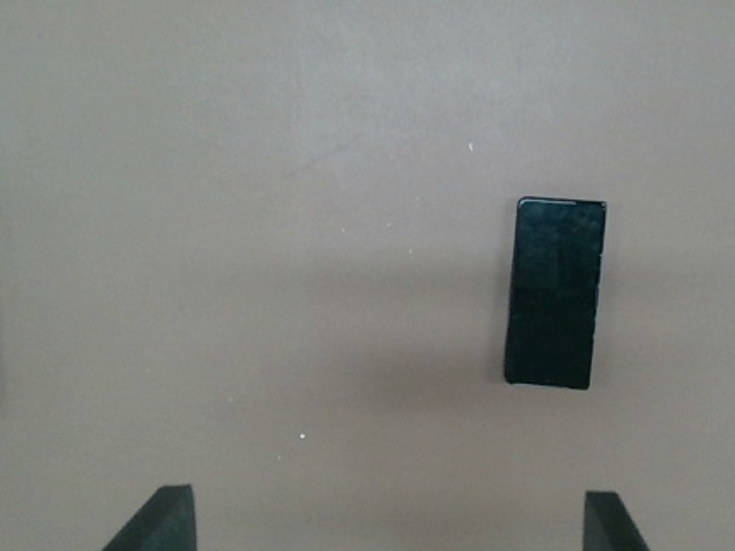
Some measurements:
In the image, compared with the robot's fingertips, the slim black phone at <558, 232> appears higher.
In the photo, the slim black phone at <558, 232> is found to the right of the gripper.
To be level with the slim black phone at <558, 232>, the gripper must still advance 38 centimetres.
